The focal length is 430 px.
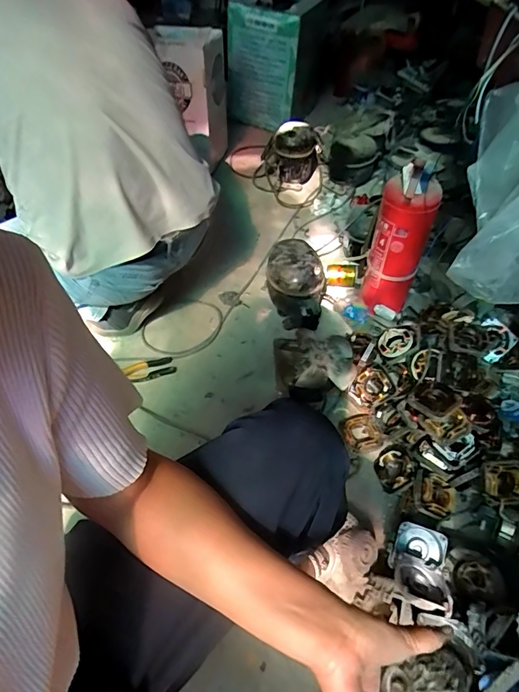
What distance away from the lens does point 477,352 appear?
36.95 inches

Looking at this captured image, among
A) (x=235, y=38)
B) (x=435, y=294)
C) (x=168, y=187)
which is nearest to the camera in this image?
(x=168, y=187)

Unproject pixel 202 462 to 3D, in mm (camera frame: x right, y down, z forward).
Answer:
(-59, 120, 447)

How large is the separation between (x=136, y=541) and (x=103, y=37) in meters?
0.796

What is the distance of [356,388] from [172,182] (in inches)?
23.61

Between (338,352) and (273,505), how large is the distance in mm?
672

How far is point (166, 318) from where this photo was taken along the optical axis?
116.3 centimetres

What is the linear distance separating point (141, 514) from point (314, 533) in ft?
0.589

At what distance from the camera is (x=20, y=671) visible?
24.8 centimetres

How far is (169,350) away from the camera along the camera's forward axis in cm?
111.8

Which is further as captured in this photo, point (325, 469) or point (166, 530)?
point (325, 469)

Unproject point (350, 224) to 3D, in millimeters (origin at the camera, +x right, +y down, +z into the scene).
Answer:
(261, -347, 1241)

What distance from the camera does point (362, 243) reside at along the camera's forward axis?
1.249 m

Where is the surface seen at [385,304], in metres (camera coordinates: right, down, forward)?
(0.335, -0.109, 1.156)

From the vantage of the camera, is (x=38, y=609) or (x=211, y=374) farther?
(x=211, y=374)

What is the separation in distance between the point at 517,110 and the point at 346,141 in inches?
33.74

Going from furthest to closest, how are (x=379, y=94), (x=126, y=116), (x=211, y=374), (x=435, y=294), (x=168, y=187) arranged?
1. (x=379, y=94)
2. (x=435, y=294)
3. (x=211, y=374)
4. (x=168, y=187)
5. (x=126, y=116)

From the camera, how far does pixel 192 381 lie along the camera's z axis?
1069 mm

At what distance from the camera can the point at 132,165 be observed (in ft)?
2.537

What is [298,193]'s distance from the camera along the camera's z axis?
5.190 feet

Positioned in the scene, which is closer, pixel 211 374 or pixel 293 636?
pixel 293 636

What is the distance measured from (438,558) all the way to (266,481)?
51.5cm

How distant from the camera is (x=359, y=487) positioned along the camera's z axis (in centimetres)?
91.6
